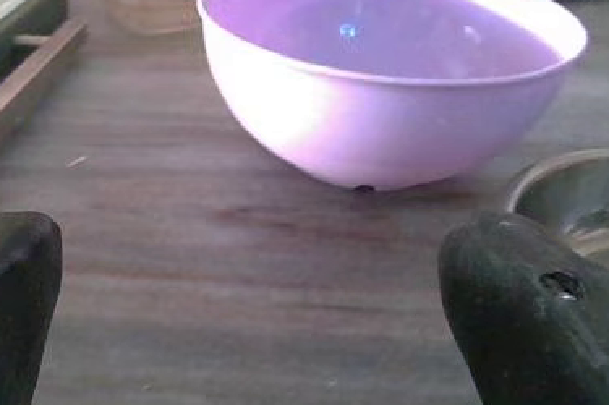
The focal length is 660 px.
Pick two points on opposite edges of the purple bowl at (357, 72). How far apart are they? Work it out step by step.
Physical size ~ 11.3 cm
Edges: (209, 65), (560, 82)
Apparent size = sqrt((560 - 209)**2 + (82 - 65)**2) = 351 px
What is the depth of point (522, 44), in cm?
25.1
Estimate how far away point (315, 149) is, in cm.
21.8
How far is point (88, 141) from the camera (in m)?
0.276
